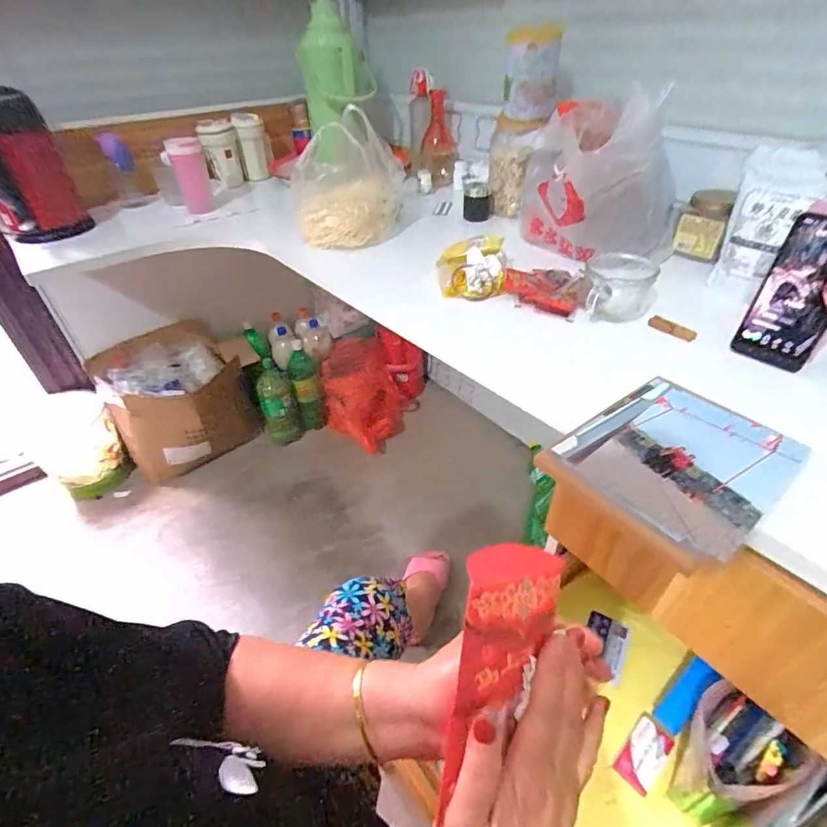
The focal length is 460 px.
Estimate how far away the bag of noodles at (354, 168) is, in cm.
88.5
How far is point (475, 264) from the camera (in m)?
0.717
